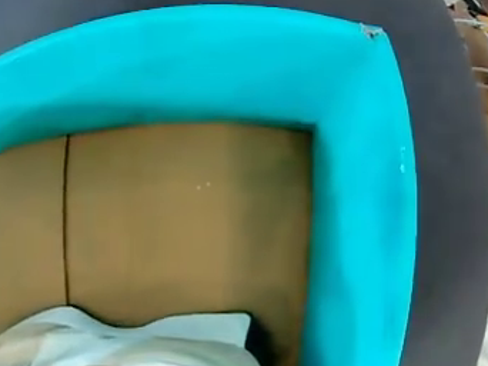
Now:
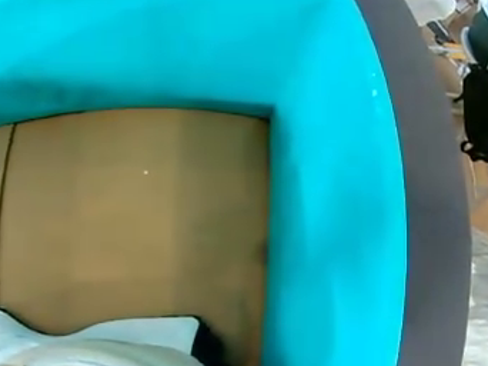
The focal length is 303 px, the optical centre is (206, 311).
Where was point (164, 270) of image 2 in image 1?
[219, 272]
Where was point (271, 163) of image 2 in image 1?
[313, 175]
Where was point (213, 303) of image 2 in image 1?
[261, 300]
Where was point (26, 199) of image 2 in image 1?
[89, 207]
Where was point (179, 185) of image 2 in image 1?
[230, 195]
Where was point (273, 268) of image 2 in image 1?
[313, 271]
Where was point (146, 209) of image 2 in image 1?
[202, 217]
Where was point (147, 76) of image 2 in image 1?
[196, 97]
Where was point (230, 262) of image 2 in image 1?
[276, 264]
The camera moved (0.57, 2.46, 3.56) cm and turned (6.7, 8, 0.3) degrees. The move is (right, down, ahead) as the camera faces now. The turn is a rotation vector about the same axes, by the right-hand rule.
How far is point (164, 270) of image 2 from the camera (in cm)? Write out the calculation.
In image 1: (219, 272)
Lens distortion: small
With the camera's turn undone = (219, 272) rotated by (-6.7, -8, -0.3) degrees = (177, 308)
Parallax in y = 308 - 270 = 38 px
Pixels from centre = 308 - 311 = -3 px
Depth = (focal length * move down - pixels from centre * move ahead) / parallax = (303 * 2.46 - (-3) * 3.56) / 38 = (745.38 - (-10.68)) / 38 = 756.06 / 38 = 19.9 cm
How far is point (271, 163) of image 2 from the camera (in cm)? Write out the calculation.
In image 1: (313, 175)
Lens distortion: too large to triangulate
Depth ~ 19.5 cm
